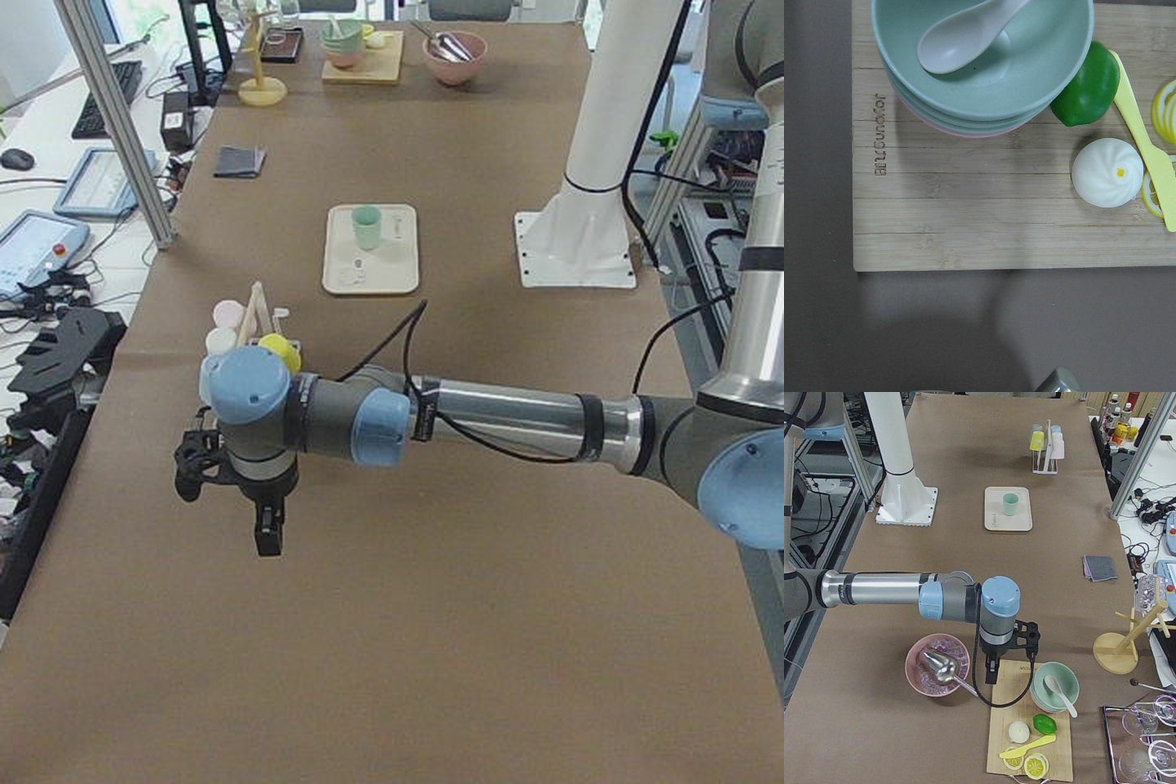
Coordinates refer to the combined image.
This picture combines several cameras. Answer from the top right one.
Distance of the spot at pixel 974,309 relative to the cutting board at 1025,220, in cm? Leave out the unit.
9.6
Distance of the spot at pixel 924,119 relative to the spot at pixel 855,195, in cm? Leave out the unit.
10.7
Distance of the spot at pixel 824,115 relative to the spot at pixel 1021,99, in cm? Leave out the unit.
18.7
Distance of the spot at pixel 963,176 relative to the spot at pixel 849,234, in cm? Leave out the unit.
11.6
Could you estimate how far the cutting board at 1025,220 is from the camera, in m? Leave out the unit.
0.341
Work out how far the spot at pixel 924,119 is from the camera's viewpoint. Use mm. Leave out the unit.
259
